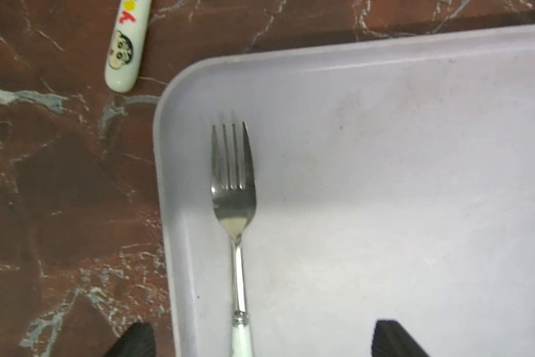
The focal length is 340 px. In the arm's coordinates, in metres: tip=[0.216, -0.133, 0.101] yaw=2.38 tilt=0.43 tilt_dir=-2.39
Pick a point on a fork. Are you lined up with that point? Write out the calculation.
Fork: pixel (234, 208)
Going straight down, the gripper lands at: (258, 234)
Gap right in the picture ≈ -0.012 m
Gap up in the picture ≈ 0.014 m
Picture right, in the arm's axes = (cos(yaw), sin(yaw)) = (cos(2.38), sin(2.38)) = (-0.724, 0.690)
Picture up, in the arm's axes = (-sin(yaw), cos(yaw)) = (-0.690, -0.724)
Move = gap right · picture right + gap up · picture up = -0.012 · (-0.724, 0.690) + 0.014 · (-0.690, -0.724) = (-0.001, -0.018) m
Goal = tip + move = (0.216, -0.133) + (-0.001, -0.018) = (0.215, -0.151) m
Distance to move = √((-0.001)² + (-0.018)²) = 0.018 m
Lined up (within 0.02 m)? 0.018 < 0.02, so yes
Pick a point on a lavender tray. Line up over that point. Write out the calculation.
Lavender tray: pixel (514, 181)
Going straight down, the gripper lands at: (258, 234)
Gap right in the picture ≈ 0.136 m
Gap up in the picture ≈ 0.026 m
Picture right, in the arm's axes = (cos(yaw), sin(yaw)) = (cos(2.38), sin(2.38)) = (-0.724, 0.690)
Picture up, in the arm's axes = (-sin(yaw), cos(yaw)) = (-0.690, -0.724)
Move = gap right · picture right + gap up · picture up = 0.136 · (-0.724, 0.690) + 0.026 · (-0.690, -0.724) = (-0.116, 0.075) m
Goal = tip + move = (0.216, -0.133) + (-0.116, 0.075) = (0.100, -0.058) m
Distance to move = √((-0.116)² + 0.075²) = 0.138 m
Lined up already (within 0.02 m)? 0.138 ≥ 0.02, so no
